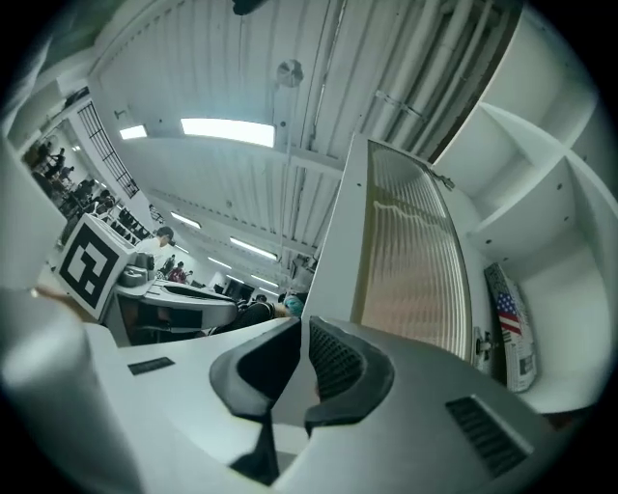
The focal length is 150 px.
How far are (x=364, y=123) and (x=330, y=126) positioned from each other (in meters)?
0.313

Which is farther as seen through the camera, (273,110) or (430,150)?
(273,110)

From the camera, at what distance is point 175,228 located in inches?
143.65

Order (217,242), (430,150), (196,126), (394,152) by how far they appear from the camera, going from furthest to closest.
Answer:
(217,242), (196,126), (430,150), (394,152)

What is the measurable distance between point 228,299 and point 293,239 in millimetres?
2893

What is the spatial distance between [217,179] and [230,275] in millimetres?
2944

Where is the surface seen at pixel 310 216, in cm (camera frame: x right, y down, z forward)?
(5.2, -44.9, 227.4)

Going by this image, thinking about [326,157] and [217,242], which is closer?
[326,157]

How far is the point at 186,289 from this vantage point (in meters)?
0.140

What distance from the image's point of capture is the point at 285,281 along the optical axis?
4.127 metres

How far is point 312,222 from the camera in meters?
2.381

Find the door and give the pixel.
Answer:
[410,260]

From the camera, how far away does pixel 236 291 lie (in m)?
4.008

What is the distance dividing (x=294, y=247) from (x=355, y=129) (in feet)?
7.525

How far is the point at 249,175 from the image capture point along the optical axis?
192.3 centimetres

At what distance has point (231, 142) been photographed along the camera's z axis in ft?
4.286

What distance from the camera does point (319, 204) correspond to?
6.569 ft

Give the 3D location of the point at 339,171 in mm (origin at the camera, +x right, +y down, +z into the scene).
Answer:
(312, -714, 1305)
